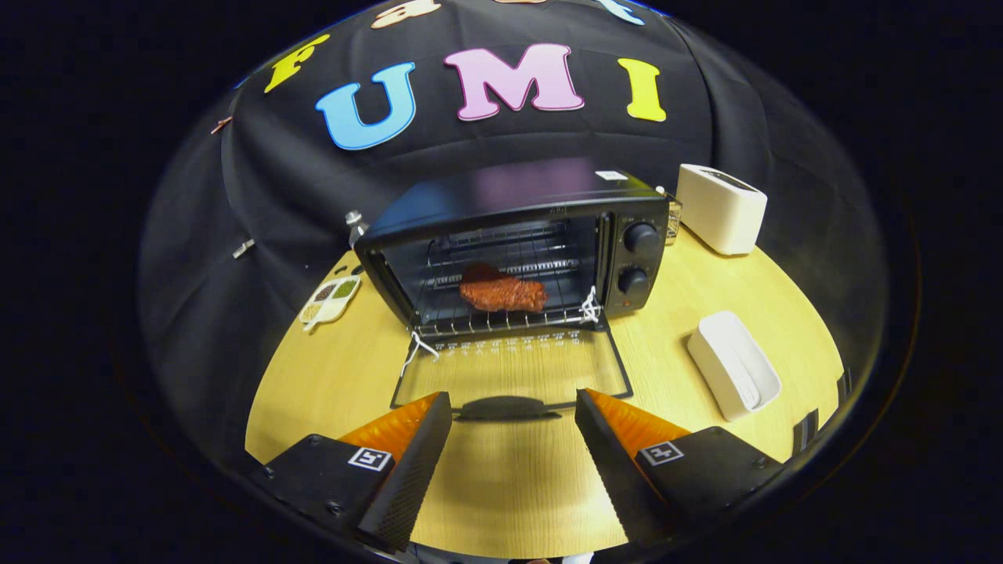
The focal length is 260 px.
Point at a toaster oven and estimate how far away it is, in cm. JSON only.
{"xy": [583, 210], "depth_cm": 20.9}
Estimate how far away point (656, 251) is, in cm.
23.3
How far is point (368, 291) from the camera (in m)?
0.464
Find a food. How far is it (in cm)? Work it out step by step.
Position in the image: (492, 291)
Opposite edges: (461, 279), (542, 307)
Apparent span = sqrt((542 - 461)^2 + (307 - 279)^2) = 86 px
True span ≈ 9.9 cm
Distance from the camera = focal length * true span / apparent span = 260 * 9.9 / 86 = 29.9 cm
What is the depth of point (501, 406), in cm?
24.4
